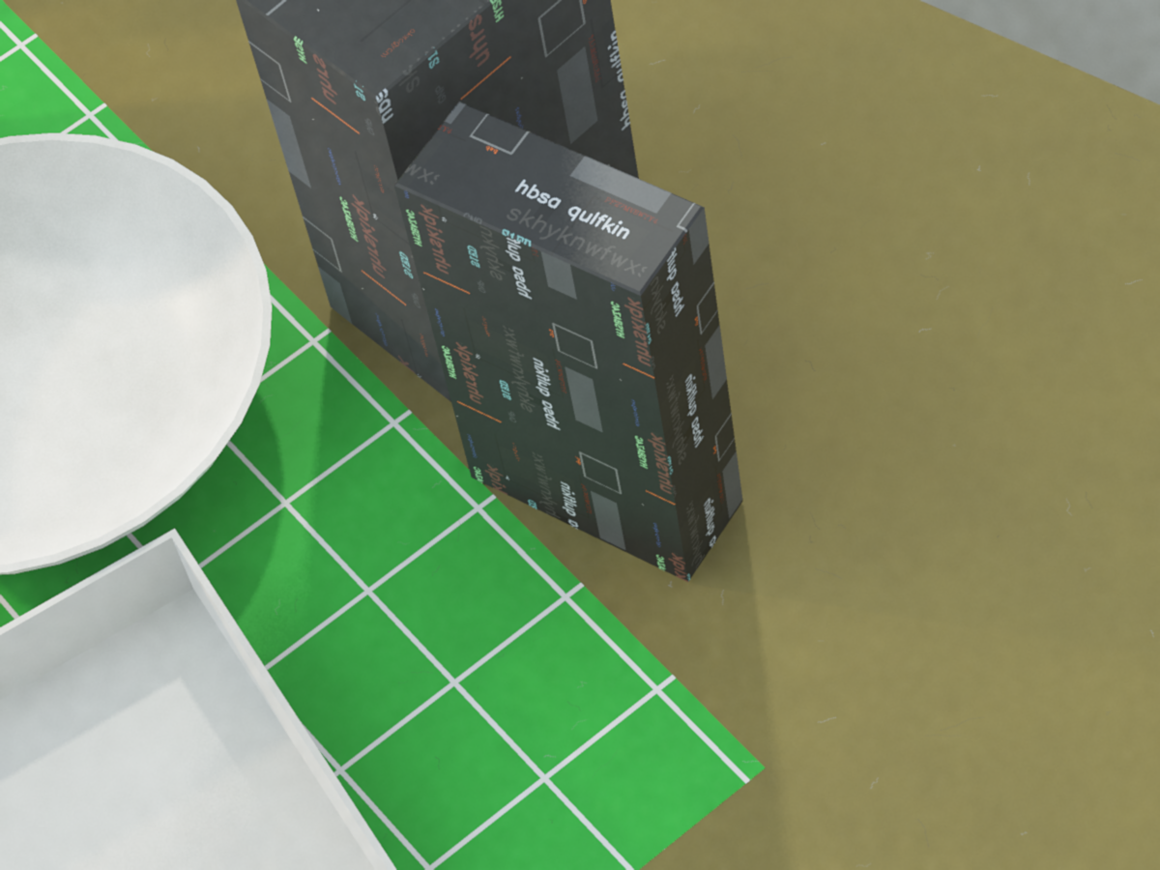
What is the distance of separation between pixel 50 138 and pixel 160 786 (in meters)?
0.248

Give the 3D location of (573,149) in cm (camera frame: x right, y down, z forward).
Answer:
(-0.2, -9.6, 106.8)

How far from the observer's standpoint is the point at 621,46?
3.904 feet

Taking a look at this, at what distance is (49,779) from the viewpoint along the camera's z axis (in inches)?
41.14

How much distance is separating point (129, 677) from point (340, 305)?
157 mm

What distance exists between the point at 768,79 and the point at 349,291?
181mm

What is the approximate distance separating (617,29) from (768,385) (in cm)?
17.2

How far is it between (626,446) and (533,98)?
0.391 feet

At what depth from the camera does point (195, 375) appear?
3.669 ft

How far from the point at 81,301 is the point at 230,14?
0.142 metres

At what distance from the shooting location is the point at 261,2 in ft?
3.258

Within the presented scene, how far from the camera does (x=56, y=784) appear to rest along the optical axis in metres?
1.044

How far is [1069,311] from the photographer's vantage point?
3.621 ft

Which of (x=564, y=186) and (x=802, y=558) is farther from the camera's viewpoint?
(x=802, y=558)

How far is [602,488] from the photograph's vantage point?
1040 millimetres

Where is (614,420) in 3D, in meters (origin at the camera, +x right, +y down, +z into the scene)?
(0.011, -0.005, 0.996)

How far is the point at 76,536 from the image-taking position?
1081 mm

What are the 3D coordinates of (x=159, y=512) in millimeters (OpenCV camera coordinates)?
(-139, 26, 1058)

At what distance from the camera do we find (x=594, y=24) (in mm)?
1033

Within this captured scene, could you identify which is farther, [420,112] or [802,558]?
[802,558]
